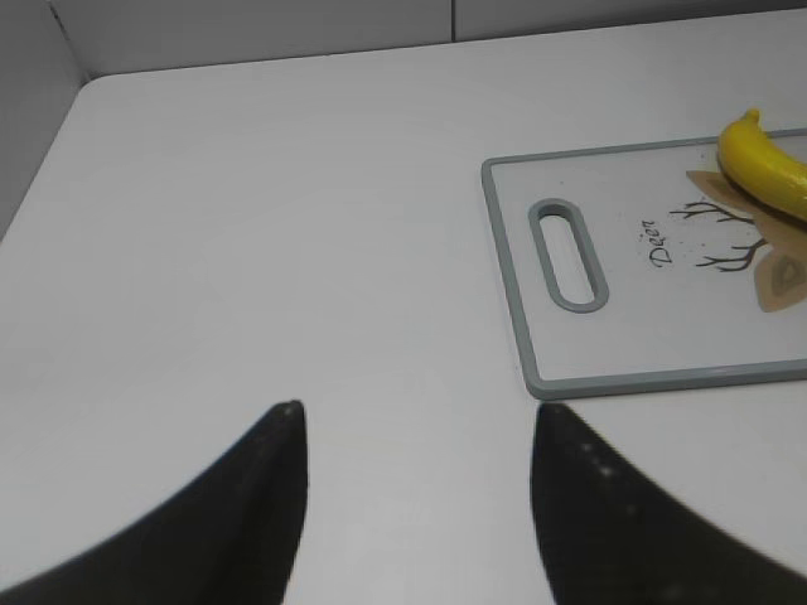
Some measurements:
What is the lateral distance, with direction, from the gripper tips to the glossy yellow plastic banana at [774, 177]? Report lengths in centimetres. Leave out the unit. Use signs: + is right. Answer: +25.5
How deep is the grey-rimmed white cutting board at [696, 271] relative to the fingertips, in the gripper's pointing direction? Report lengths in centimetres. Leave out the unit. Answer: 30.3
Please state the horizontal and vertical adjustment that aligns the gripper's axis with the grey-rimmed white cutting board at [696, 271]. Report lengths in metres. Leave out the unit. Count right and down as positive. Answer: +0.194, +0.069
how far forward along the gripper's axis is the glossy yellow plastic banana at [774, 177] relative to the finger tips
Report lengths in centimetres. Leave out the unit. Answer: 33.9
